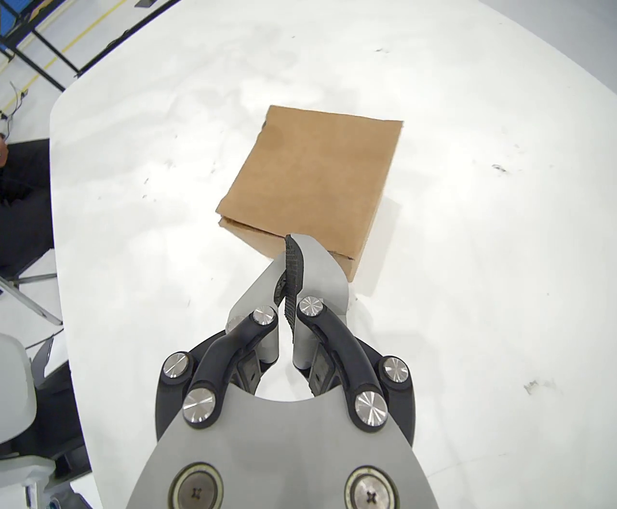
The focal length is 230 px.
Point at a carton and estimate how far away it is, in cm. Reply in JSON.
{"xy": [314, 177], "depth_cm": 12.3}
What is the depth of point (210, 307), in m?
0.209
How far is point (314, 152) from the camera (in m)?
0.128
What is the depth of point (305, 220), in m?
0.116
